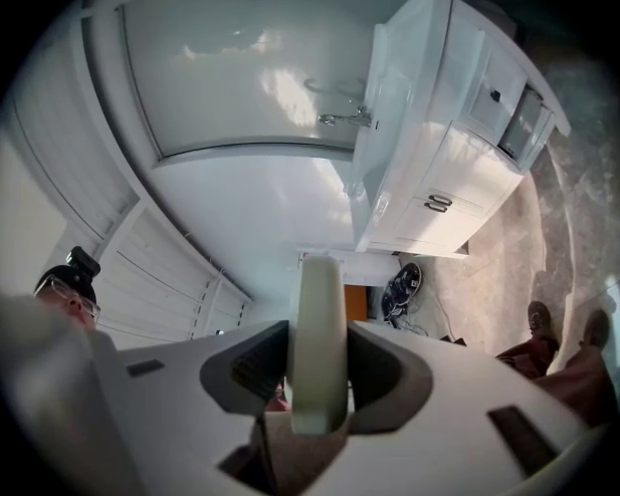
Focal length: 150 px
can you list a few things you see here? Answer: mirror, faucet, white cabinet, shoes, a person with glasses
What distance separates the point at [246, 198] from the camera? Roughly is fine. Answer: Around 121 centimetres.
The point at [423, 181] — depth? Roughly is fine. Answer: Around 43 centimetres.
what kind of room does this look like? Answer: a white bathroom or washroom
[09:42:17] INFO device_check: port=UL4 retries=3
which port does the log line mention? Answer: UL4
What's the camera depth reading for the point @ [318, 342]? Roughly is fine. Answer: Around 9 centimetres.
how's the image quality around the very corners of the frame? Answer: dark, from the fisheye lens
depth check: the point at [403, 230] beyond the point at [416, 321]? Answer: No.
